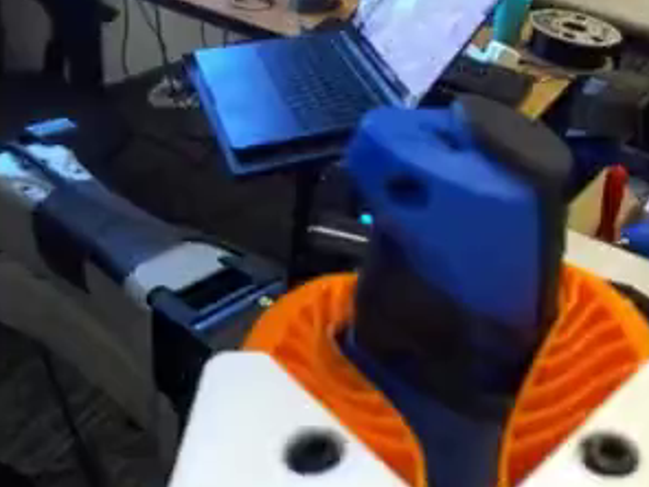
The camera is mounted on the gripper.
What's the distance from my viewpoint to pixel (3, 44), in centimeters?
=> 210.3 centimeters
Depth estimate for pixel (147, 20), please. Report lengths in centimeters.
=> 312.2 centimeters
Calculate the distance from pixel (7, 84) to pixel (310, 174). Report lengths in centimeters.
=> 120.1 centimeters
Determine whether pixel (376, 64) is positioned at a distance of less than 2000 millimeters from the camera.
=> yes
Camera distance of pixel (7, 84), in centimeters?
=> 203.2 centimeters
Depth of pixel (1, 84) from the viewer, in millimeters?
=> 2030 millimeters
